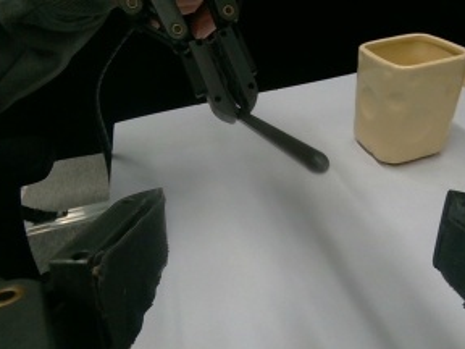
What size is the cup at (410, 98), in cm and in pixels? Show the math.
Real size: about 13.4 cm
Opposite edges: (406, 160), (415, 34)
Size in pixels = sqrt((415 - 406)^2 + (160 - 34)^2) = 126 px
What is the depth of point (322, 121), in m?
0.467
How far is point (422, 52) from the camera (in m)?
0.375
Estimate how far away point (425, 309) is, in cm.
24.9
